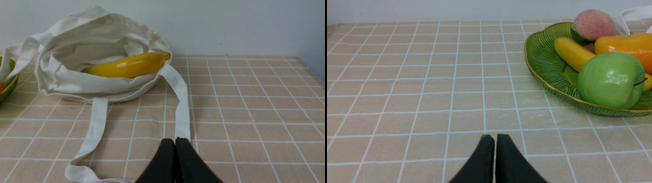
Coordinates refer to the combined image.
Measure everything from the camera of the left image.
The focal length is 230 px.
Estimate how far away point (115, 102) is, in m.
0.428
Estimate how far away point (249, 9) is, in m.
0.551
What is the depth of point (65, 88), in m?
0.395
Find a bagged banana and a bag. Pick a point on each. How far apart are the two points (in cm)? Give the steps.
Bagged banana: pixel (126, 66), depth ≈ 40.7 cm
Bag: pixel (76, 84), depth ≈ 38.5 cm
Gap in the image plane ≈ 8.7 cm
Depth gap = 40.7 - 38.5 = 2.2 cm
Total distance = sqrt(gap in the image plane^2 + depth gap^2) = sqrt(8.7^2 + 2.2^2) = 9.0 cm
